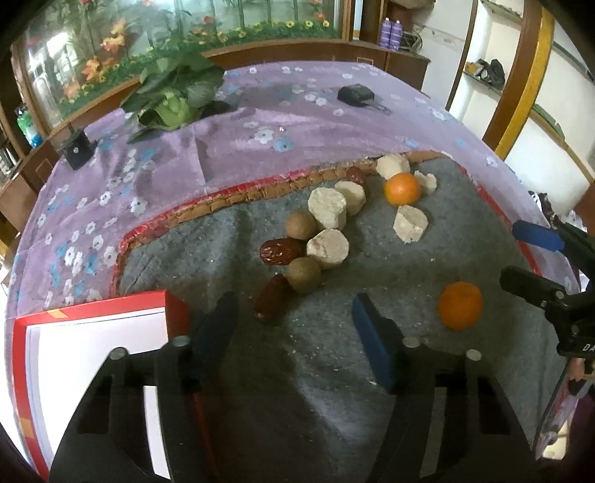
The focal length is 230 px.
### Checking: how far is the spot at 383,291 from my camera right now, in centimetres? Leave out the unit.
14.8

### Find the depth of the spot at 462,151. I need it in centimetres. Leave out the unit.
25.9

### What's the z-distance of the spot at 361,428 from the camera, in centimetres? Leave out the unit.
9.8

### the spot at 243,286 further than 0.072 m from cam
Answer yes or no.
Yes.

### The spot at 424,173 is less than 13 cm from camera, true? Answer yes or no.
No.

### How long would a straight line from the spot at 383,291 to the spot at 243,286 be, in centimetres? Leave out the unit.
9.6

